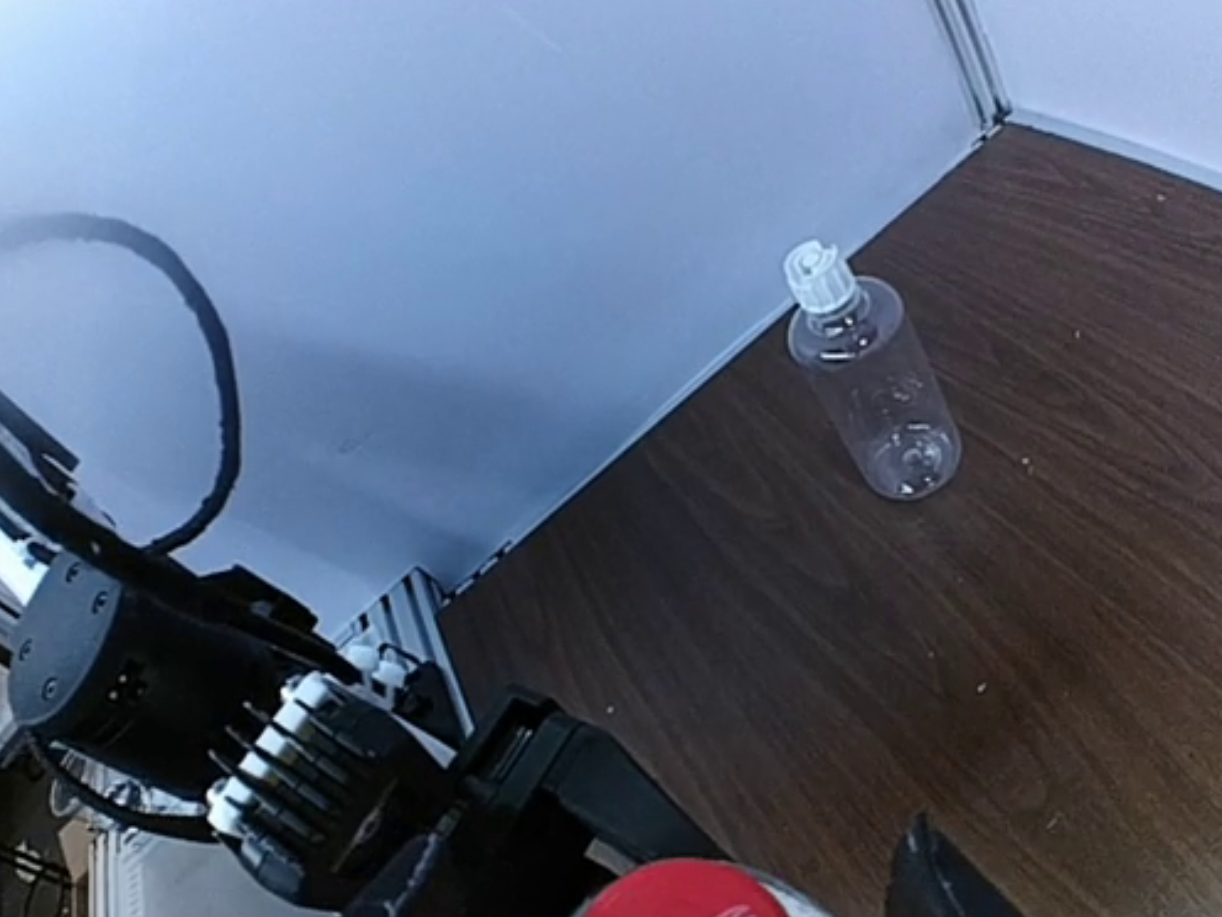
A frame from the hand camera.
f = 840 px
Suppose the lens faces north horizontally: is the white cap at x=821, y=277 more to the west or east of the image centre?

east

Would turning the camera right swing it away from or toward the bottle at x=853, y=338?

toward

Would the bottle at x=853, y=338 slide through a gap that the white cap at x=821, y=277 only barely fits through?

no

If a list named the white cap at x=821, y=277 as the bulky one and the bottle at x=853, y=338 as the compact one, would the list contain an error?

yes

